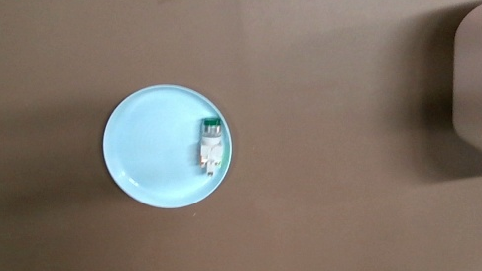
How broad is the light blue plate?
About 0.186 m
